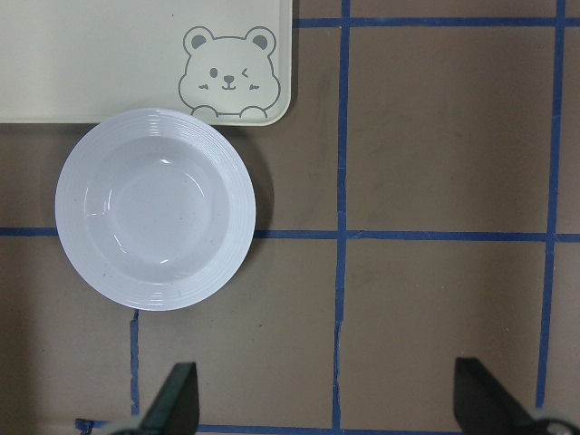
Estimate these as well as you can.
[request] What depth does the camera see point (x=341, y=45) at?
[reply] It's roughly 0.472 m from the lens.
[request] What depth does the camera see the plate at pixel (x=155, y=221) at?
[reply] It's roughly 0.489 m from the lens.
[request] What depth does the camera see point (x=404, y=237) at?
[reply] It's roughly 0.485 m from the lens.
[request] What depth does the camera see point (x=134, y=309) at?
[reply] It's roughly 0.503 m from the lens.
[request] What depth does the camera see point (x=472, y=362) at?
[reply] It's roughly 0.142 m from the lens.
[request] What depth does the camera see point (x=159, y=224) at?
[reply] It's roughly 0.490 m from the lens.
